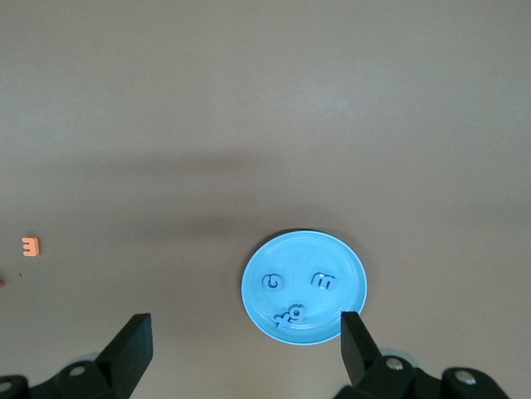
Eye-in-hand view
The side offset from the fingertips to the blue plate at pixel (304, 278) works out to seven centimetres right.
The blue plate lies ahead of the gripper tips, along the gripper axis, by thirty-five centimetres.
